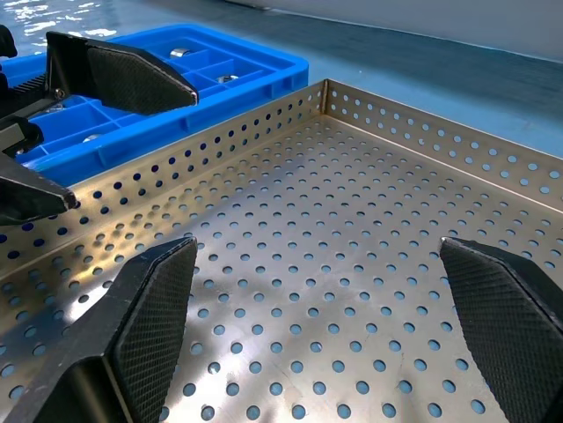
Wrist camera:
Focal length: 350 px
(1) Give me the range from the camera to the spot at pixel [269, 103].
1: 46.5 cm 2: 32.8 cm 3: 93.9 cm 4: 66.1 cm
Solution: 2
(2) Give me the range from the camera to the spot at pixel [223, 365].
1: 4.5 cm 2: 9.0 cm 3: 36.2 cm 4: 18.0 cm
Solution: 4
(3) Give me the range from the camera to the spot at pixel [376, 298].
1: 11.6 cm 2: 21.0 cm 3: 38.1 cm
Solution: 2
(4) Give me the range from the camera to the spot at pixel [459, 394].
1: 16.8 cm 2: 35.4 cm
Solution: 1
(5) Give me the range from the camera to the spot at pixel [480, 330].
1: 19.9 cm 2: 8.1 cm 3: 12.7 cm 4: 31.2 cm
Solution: 2
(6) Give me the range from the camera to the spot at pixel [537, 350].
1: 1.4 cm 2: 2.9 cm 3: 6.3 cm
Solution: 3
